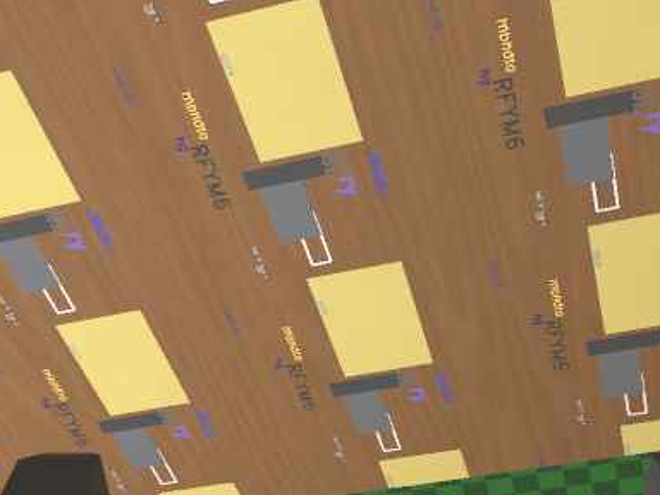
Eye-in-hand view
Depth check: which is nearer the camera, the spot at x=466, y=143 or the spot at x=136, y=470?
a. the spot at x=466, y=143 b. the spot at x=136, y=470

a

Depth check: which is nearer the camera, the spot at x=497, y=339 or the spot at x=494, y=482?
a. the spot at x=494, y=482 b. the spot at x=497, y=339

b

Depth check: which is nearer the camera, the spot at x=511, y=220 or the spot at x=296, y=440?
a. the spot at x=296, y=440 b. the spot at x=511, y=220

b

